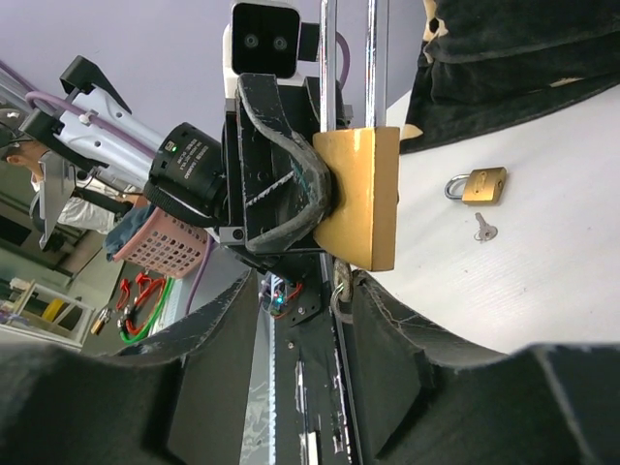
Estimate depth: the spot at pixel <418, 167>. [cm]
57.4 cm or so.

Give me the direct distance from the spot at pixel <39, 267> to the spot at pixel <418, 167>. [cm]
It's about 586.3 cm.

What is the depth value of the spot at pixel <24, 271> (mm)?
The camera is 4802 mm from the spot at pixel <24, 271>.

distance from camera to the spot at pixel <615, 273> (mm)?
That's 321 mm.

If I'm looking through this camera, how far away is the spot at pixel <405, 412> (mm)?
Estimated at 63 mm.

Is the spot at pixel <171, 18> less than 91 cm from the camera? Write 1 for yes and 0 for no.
1

